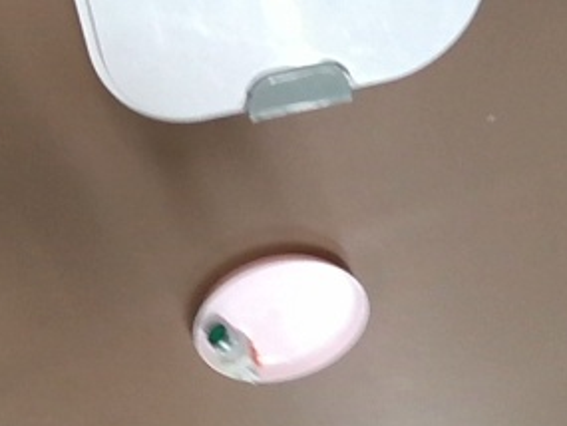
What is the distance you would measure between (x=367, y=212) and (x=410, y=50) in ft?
1.022

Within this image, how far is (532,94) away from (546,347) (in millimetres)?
389

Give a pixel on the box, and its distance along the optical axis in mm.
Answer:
(122,12), 417 mm

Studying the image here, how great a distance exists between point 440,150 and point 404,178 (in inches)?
1.64

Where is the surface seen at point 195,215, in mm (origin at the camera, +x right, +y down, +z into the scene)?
(-84, 3, 724)

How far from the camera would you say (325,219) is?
770mm

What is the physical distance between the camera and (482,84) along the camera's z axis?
0.714m

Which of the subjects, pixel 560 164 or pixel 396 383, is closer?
pixel 560 164

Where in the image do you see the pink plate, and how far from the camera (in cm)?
(297, 315), 83.2 cm

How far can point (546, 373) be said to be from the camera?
1.035 metres

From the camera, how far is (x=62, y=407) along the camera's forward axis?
33.50 inches

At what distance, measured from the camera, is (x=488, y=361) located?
3.247 feet

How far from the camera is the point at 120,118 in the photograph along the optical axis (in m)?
0.636

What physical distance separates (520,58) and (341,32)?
301mm

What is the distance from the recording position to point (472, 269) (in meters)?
0.873

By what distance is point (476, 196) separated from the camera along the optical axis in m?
0.802

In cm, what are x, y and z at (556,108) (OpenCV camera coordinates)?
(24.8, -9.7, 75.5)

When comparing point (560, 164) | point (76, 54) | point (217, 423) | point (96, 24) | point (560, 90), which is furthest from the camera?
point (217, 423)

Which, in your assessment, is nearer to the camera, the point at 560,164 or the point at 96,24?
the point at 96,24
